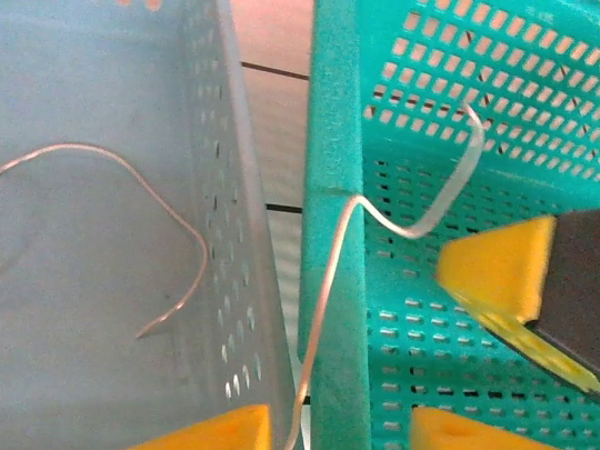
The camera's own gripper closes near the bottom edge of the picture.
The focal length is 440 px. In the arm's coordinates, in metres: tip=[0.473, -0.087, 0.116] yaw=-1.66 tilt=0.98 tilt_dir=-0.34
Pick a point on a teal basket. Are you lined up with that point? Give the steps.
Teal basket: pixel (337, 333)
Spot straight below the gripper: (332, 431)
Error right in the picture ~ 0.001 m
Error up in the picture ~ 0.022 m
Picture right, in the arm's axes = (cos(yaw), sin(yaw)) = (cos(-1.66), sin(-1.66)) = (-0.089, -0.996)
Picture up, in the arm's axes = (-sin(yaw), cos(yaw)) = (0.996, -0.089)
Move = error right * picture right + error up * picture up = 0.001 * (-0.089, -0.996) + 0.022 * (0.996, -0.089) = (0.022, -0.003) m
Target = tip + move = (0.473, -0.087) + (0.022, -0.003) = (0.495, -0.090) m
Length of the move = sqrt(0.022**2 + (-0.003)**2) = 0.022 m
Lined up (within 0.02 m)? 0.022 >= 0.02, so no
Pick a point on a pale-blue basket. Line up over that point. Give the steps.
Pale-blue basket: pixel (240, 289)
Spot straight below the gripper: (332, 431)
Error right in the picture ~ -0.018 m
Error up in the picture ~ 0.049 m
Picture right, in the arm's axes = (cos(yaw), sin(yaw)) = (cos(-1.66), sin(-1.66)) = (-0.089, -0.996)
Picture up, in the arm's axes = (-sin(yaw), cos(yaw)) = (0.996, -0.089)
Move = error right * picture right + error up * picture up = -0.018 * (-0.089, -0.996) + 0.049 * (0.996, -0.089) = (0.050, 0.014) m
Target = tip + move = (0.473, -0.087) + (0.050, 0.014) = (0.523, -0.073) m
Length of the move = sqrt(0.050**2 + 0.014**2) = 0.052 m
Lined up before moving (within 0.02 m)? 0.052 >= 0.02, so no
